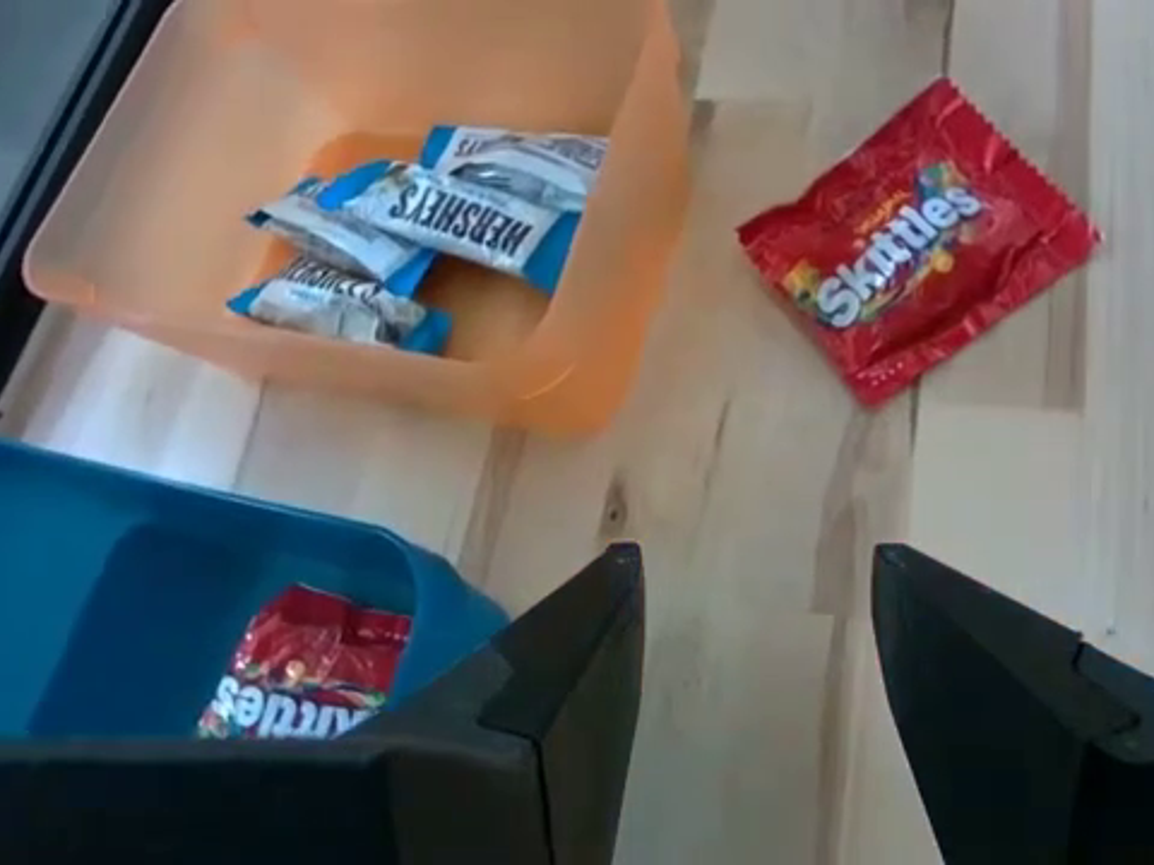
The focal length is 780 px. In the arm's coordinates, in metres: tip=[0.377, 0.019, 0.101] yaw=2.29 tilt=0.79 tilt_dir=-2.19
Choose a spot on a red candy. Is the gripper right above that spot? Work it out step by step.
Red candy: pixel (931, 231)
Going straight down, the gripper lands at: (823, 671)
Error right in the image ≈ 0.041 m
Error up in the image ≈ 0.120 m
Image right, in the arm's axes = (cos(yaw), sin(yaw)) = (cos(2.29), sin(2.29)) = (-0.659, 0.752)
Image up, in the arm's axes = (-sin(yaw), cos(yaw)) = (-0.752, -0.659)
Move = error right × image right + error up × image up = 0.041 × (-0.659, 0.752) + 0.120 × (-0.752, -0.659) = (-0.117, -0.048) m
New position = tip + move = (0.377, 0.019) + (-0.117, -0.048) = (0.260, -0.029) m
Length of the move = √((-0.117)² + (-0.048)²) = 0.126 m
Lined up (within 0.02 m)? 0.126 ≥ 0.02, so no
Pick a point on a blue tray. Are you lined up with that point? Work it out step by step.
Blue tray: pixel (97, 573)
Going straight down, the gripper lands at: (823, 671)
Error right in the image ≈ -0.247 m
Error up in the image ≈ 0.038 m
Image right, in the arm's axes = (cos(yaw), sin(yaw)) = (cos(2.29), sin(2.29)) = (-0.659, 0.752)
Image up, in the arm's axes = (-sin(yaw), cos(yaw)) = (-0.752, -0.659)
Move = error right × image right + error up × image up = -0.247 × (-0.659, 0.752) + 0.038 × (-0.752, -0.659) = (0.134, -0.211) m
New position = tip + move = (0.377, 0.019) + (0.134, -0.211) = (0.511, -0.192) m
Length of the move = √(0.134² + (-0.211)²) = 0.250 m
Lined up (within 0.02 m)? 0.250 ≥ 0.02, so no
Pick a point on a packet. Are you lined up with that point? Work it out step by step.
Packet: pixel (323, 301)
Going straight down, the gripper lands at: (823, 671)
Error right in the image ≈ -0.156 m
Error up in the image ≈ 0.121 m
Image right, in the arm's axes = (cos(yaw), sin(yaw)) = (cos(2.29), sin(2.29)) = (-0.659, 0.752)
Image up, in the arm's axes = (-sin(yaw), cos(yaw)) = (-0.752, -0.659)
Move = error right × image right + error up × image up = -0.156 × (-0.659, 0.752) + 0.121 × (-0.752, -0.659) = (0.012, -0.197) m
New position = tip + move = (0.377, 0.019) + (0.012, -0.197) = (0.389, -0.178) m
Length of the move = √(0.012² + (-0.197)²) = 0.197 m
Lined up (within 0.02 m)? 0.197 ≥ 0.02, so no
